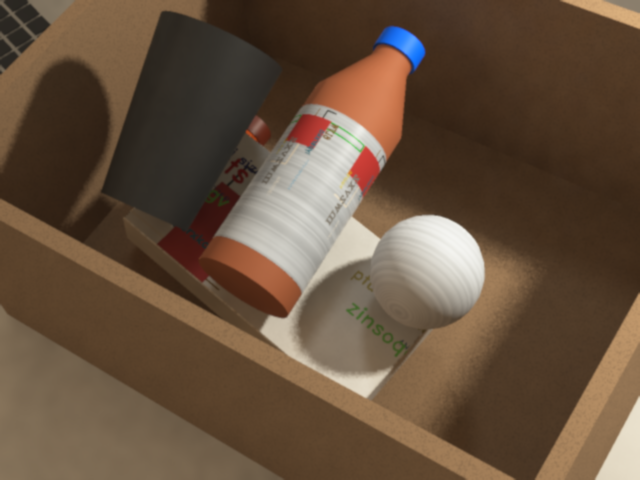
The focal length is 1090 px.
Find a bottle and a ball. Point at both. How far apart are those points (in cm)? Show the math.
Bottle: pixel (314, 179), depth ~ 61.9 cm
Ball: pixel (427, 272), depth ~ 60.3 cm
Gap across the image ~ 8.2 cm
Depth gap = 61.9 - 60.3 = 1.6 cm
Total distance = sqrt(gap across the image**2 + depth gap**2) = sqrt(8.2**2 + 1.6**2) = 8.4 cm
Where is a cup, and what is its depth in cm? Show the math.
Location: (186, 117)
Edge pixels: (144, 211), (225, 31)
Size in the image = sqrt((225 - 144)**2 + (211 - 31)**2) = 197 px
Real size ~ 11.2 cm
Depth = focal length * real size / size in the image = 1090 * 11.2 / 197 = 62.0 cm
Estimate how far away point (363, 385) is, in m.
0.64
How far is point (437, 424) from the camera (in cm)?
68.4
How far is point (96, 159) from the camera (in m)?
0.76
